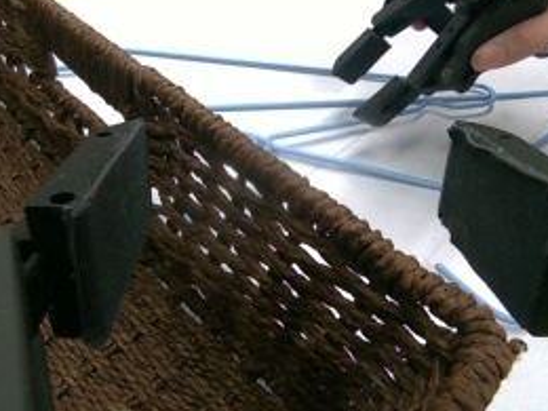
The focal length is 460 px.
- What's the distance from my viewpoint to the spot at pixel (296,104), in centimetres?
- Approximately 34.8 cm
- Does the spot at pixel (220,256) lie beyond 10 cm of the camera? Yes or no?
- Yes
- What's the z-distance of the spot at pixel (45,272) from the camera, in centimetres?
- Approximately 7.7 cm
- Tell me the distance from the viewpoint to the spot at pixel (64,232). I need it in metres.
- Approximately 0.075 m
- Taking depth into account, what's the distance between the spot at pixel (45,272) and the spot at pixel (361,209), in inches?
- Approximately 9.2 in
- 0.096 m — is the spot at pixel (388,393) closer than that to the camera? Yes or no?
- No
